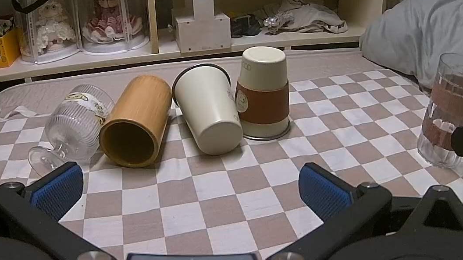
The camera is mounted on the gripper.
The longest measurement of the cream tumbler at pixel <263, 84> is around 12 cm.
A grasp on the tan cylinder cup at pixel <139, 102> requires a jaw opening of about 7 cm.
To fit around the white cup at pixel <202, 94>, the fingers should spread 6 cm.
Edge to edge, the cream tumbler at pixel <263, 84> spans 7 cm.
